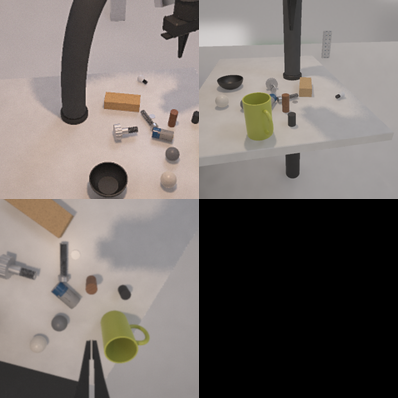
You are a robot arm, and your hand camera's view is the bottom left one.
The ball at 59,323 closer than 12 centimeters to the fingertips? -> no
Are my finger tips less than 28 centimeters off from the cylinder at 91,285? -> yes
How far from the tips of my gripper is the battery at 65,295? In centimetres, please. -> 23 centimeters
